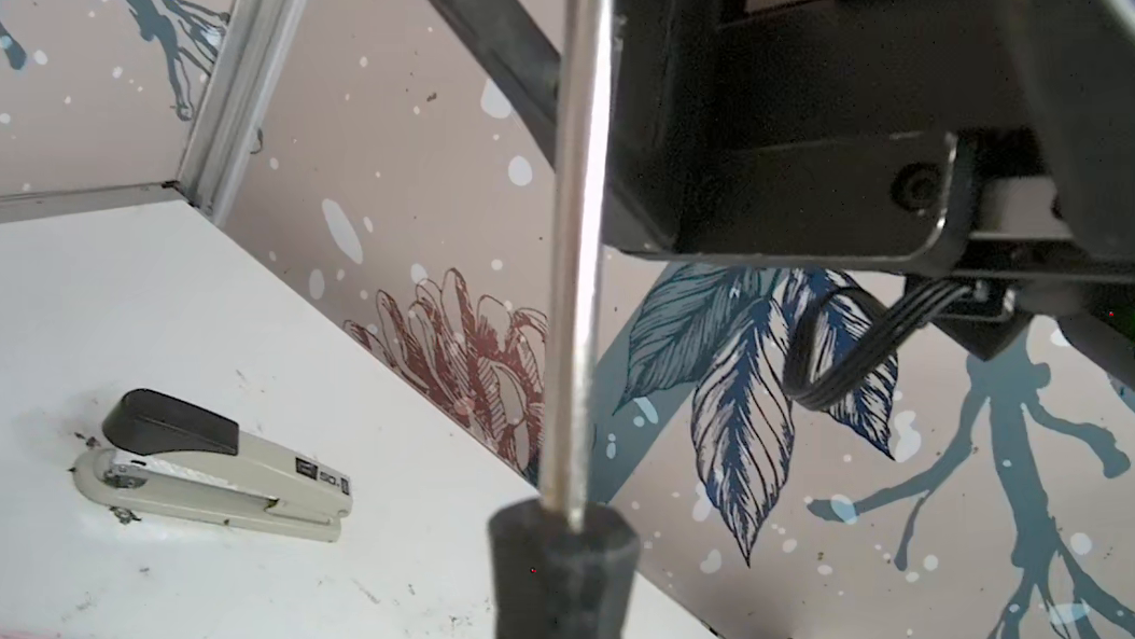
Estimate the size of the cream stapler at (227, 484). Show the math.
True span ~ 14.3 cm
Opposite edges: (104, 439), (339, 525)
Span in pixels = sqrt((339 - 104)**2 + (525 - 439)**2) = 250 px
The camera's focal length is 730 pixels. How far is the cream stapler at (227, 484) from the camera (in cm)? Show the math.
Depth = focal length * true span / span in pixels = 730 * 14.3 / 250 = 41.8 cm
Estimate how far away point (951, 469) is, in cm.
61.3
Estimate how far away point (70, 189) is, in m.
0.622
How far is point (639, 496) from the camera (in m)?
0.714
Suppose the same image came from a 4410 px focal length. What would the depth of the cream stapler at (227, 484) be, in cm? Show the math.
Depth = focal length * true span / span in pixels = 4410 * 14.3 / 250 = 252.3 cm
